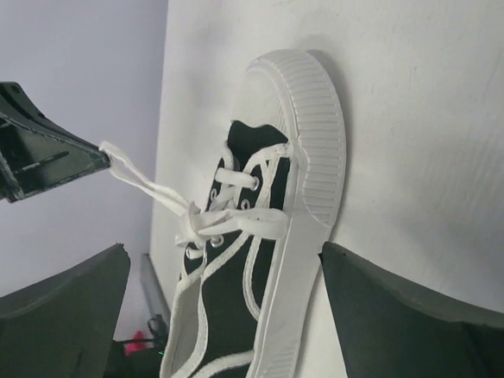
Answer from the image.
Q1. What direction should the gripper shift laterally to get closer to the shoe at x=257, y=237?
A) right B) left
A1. A

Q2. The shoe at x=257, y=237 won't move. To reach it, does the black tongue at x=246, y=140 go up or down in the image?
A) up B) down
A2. B

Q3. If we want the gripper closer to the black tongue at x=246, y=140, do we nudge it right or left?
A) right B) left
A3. A

